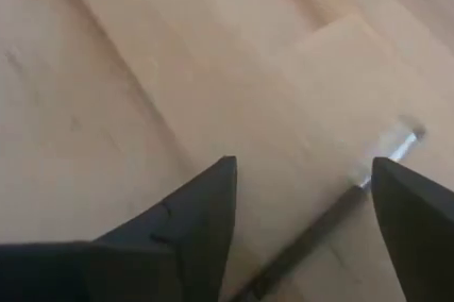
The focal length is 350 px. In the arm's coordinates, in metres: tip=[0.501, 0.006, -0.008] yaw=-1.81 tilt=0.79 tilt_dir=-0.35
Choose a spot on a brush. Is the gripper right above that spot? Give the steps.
Brush: pixel (364, 185)
Where the gripper would land: (304, 175)
Offset right in the picture ≈ 0.021 m
Offset up in the picture ≈ -0.002 m
Picture right, in the arm's axes = (cos(yaw), sin(yaw)) = (cos(-1.81), sin(-1.81)) = (-0.237, -0.972)
Picture up, in the arm's axes = (-sin(yaw), cos(yaw)) = (0.972, -0.237)
Move = offset right × picture right + offset up × picture up = 0.021 × (-0.237, -0.972) + (-0.002) × (0.972, -0.237) = (-0.007, -0.020) m
Goal = tip + move = (0.501, 0.006) + (-0.007, -0.020) = (0.494, -0.014) m
Length of the move = √((-0.007)² + (-0.020)²) = 0.021 m
Lined up (within 0.02 m)? 0.021 ≥ 0.02, so no
